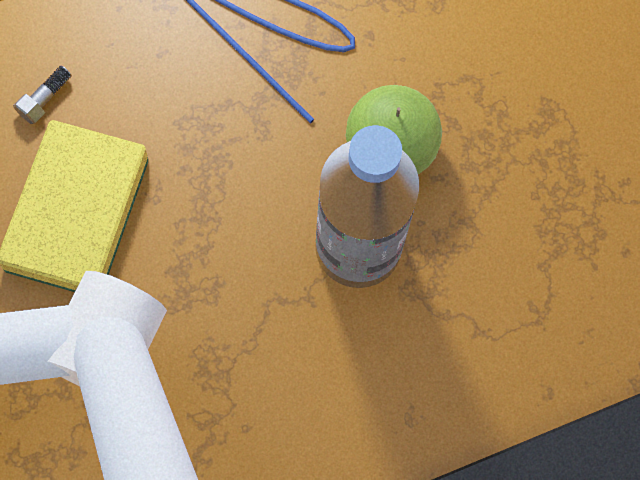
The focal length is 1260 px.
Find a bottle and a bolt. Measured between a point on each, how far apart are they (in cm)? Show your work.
Bottle: pixel (365, 208), depth ≈ 74.3 cm
Bolt: pixel (41, 96), depth ≈ 89.5 cm
Gap across the image ≈ 24.0 cm
Depth gap = 89.5 - 74.3 = 15.2 cm
Total distance = sqrt(gap across the image^2 + depth gap^2) = sqrt(24.0^2 + 15.2^2) = 28.4 cm
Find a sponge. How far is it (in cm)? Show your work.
Pixel: (73, 206)
Edge pixels: (46, 283), (99, 133)
Size in pixels = sqrt((99 - 46)^2 + (283 - 133)^2) = 159 px
Physical size ≈ 11.1 cm
Distance = focal length * physical size / size in pixels = 1260 * 11.1 / 159 = 88.0 cm
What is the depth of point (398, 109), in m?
0.837
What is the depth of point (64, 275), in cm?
84.3
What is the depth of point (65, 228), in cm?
85.4
